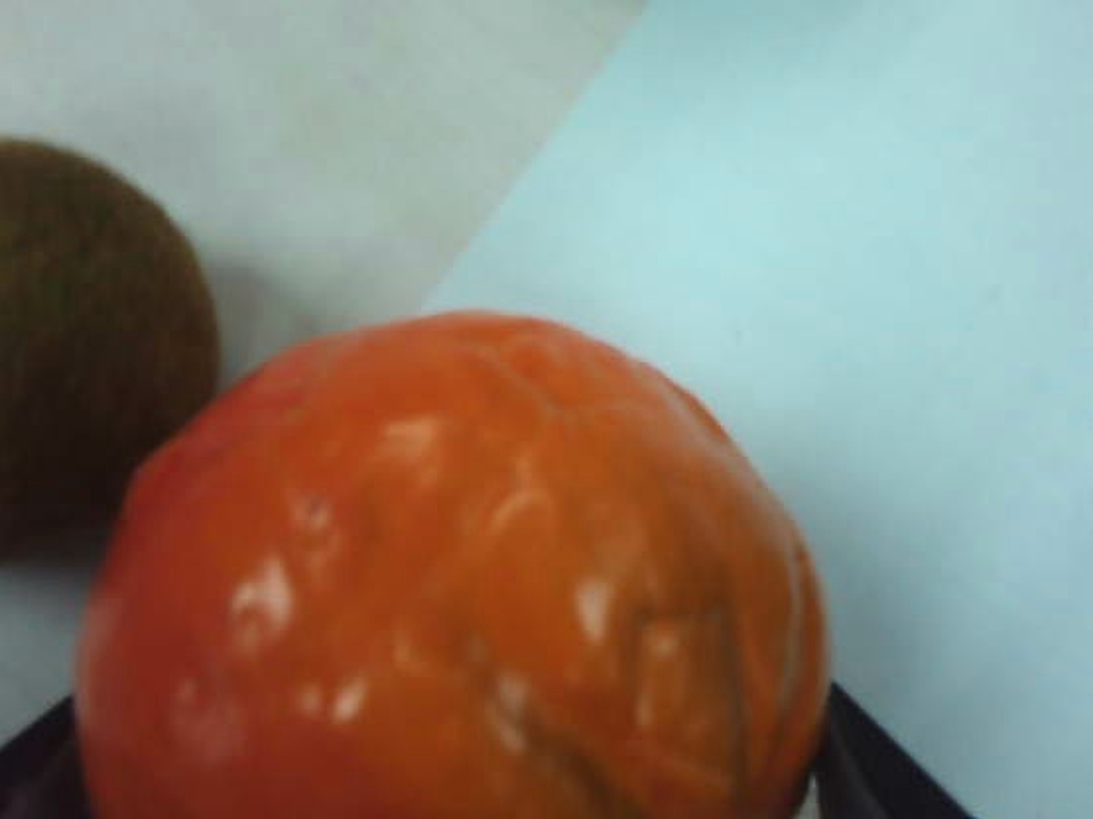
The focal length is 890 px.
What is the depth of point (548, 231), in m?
0.15
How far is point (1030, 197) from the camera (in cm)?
14.8
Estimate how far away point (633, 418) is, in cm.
8.4
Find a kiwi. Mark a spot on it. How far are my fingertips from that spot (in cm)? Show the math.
Where the fingertips would meet: at (459, 692), depth ≈ 9.6 cm
Kiwi: at (62, 321), depth ≈ 11.2 cm
Ahead = object depth − fingertip depth = 11.2 − 9.6 = 1.6 cm
Right of the fingertips ≈ -5.1 cm
Down from the fingertips ≈ -4.0 cm
Distance = √(ahead² + right² + down²) = √(1.6² + (-5.1)² + (-4.0)²) = 6.7 cm
